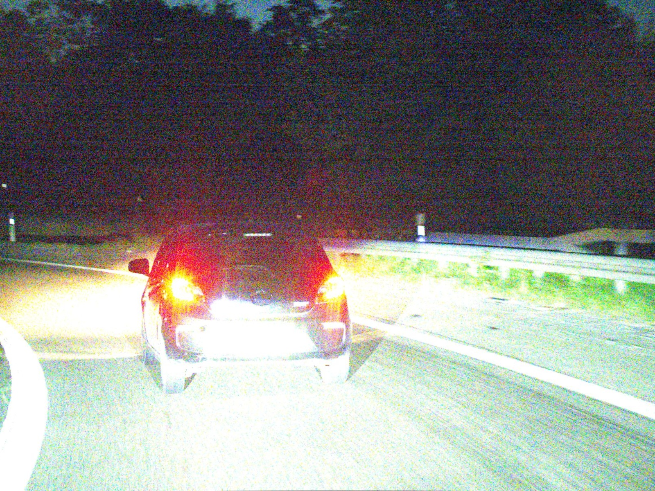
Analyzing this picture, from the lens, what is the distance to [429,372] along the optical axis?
46.4 feet

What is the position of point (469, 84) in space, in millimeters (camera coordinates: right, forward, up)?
(3185, 31434, 3583)

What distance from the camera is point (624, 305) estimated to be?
19854 mm

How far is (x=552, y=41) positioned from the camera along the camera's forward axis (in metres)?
30.9

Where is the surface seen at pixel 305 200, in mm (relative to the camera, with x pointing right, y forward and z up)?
(-1207, 76651, 2457)

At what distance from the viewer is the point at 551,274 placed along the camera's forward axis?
21648 mm

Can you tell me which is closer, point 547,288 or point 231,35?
point 547,288

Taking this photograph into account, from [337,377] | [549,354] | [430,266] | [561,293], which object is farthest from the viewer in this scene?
[430,266]

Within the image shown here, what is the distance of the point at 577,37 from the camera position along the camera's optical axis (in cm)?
3426

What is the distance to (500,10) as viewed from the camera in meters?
30.5

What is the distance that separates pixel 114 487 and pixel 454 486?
2.15m

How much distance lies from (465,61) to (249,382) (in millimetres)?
22058

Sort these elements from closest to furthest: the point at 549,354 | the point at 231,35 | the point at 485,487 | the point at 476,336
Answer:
the point at 485,487
the point at 549,354
the point at 476,336
the point at 231,35

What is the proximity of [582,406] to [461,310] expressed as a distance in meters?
9.55

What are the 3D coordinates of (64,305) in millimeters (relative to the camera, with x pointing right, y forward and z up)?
(-4542, 24190, -1035)

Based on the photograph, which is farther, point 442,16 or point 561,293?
point 442,16

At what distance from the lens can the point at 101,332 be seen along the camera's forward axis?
19608 millimetres

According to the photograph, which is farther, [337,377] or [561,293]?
[561,293]

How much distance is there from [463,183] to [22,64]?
35.6 meters

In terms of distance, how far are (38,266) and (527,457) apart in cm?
2719

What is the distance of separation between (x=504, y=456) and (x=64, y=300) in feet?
55.1

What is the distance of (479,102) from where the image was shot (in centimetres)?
3120

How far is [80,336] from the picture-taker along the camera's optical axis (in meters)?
19.0
